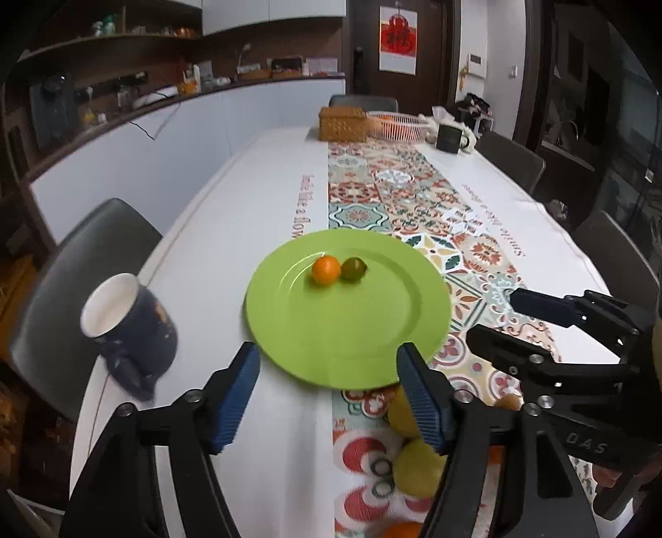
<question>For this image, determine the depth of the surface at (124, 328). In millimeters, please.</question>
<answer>161 millimeters</answer>
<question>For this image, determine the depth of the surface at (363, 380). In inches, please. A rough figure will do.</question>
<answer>8 inches</answer>
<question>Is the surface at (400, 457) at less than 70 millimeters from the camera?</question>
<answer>no</answer>
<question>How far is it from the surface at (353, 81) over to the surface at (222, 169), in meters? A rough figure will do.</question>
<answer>1.85 meters</answer>
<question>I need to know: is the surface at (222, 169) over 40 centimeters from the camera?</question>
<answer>yes</answer>
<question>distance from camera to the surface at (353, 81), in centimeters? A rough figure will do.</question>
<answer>169 centimeters</answer>
